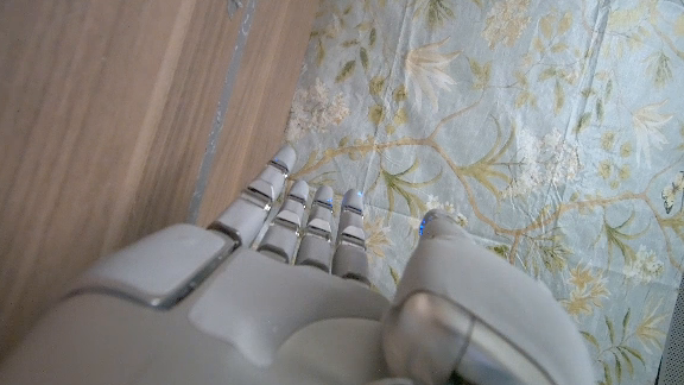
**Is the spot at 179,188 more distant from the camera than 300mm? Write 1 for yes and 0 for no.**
0

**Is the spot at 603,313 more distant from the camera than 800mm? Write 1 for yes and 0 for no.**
0

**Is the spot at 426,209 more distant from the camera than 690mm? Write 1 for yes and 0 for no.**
0

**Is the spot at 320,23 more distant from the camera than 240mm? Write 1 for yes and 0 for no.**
1

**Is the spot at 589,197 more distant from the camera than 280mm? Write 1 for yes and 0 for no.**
1

